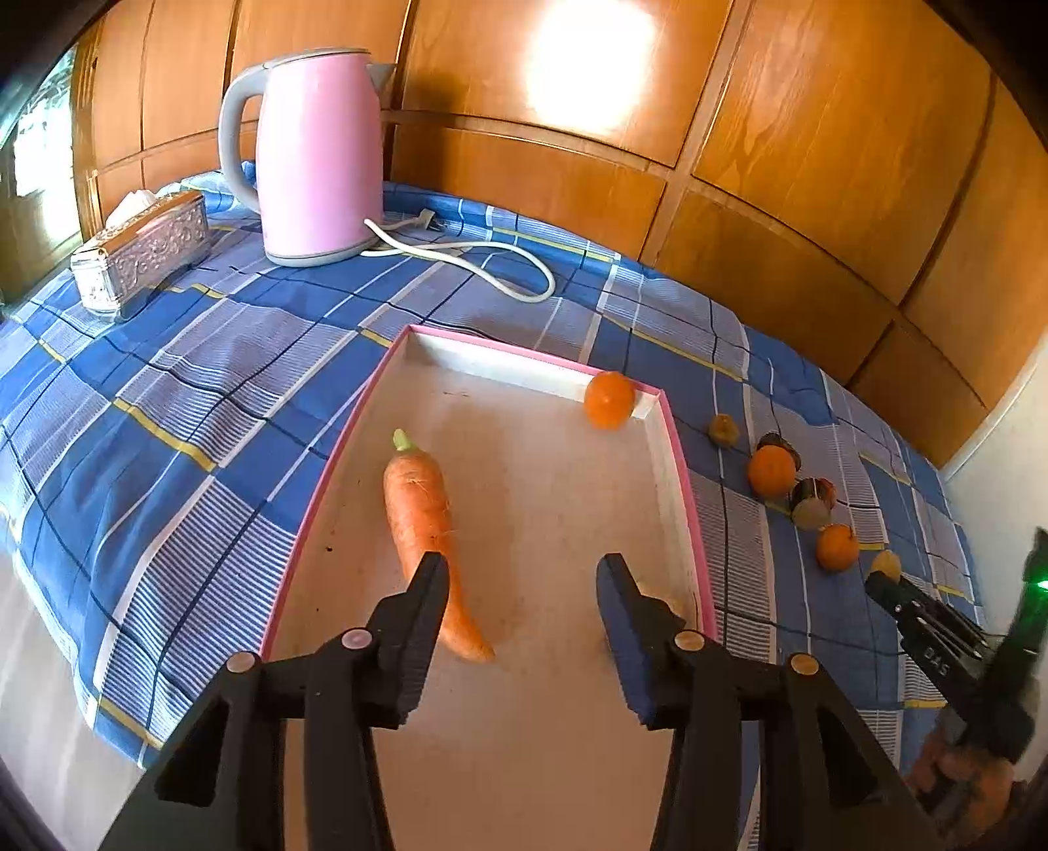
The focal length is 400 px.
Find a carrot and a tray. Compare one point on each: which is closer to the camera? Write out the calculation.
Carrot: pixel (412, 483), depth ≈ 17.3 cm
Tray: pixel (522, 751), depth ≈ 13.5 cm
Compare the depths: 13.5 < 17.3
Answer: tray
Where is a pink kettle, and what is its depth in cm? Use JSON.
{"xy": [318, 154], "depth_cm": 26.2}
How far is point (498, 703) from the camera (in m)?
0.147
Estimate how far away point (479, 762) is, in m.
0.128
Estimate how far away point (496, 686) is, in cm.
15.2
